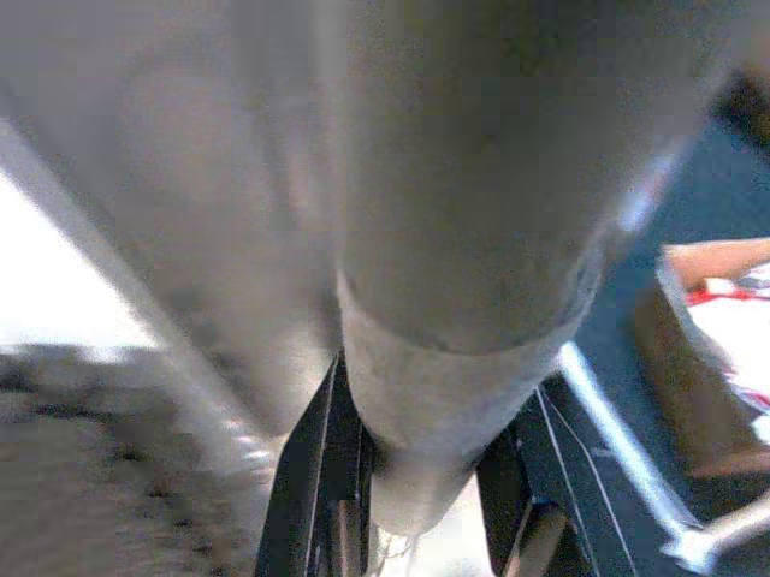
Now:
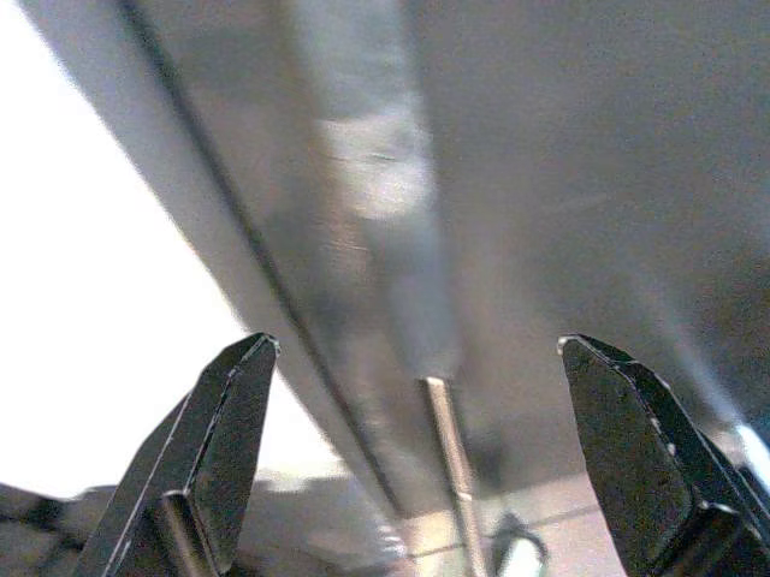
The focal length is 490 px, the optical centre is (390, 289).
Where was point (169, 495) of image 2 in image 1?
on the gripper
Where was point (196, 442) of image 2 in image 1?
on the gripper
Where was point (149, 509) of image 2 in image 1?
on the gripper
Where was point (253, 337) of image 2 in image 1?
on the gripper
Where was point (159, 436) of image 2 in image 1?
on the gripper
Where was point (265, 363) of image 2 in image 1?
on the gripper
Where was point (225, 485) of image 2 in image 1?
on the gripper
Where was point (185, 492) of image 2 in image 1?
on the gripper
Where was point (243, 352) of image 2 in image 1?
on the gripper
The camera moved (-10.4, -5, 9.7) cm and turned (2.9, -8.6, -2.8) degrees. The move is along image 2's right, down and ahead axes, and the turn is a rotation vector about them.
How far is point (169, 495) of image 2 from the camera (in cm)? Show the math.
In image 1: it moves with the camera, so can't triangulate
Depth ~ 6.6 cm
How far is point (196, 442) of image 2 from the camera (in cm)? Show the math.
In image 1: it moves with the camera, so can't triangulate
Depth ~ 7.3 cm
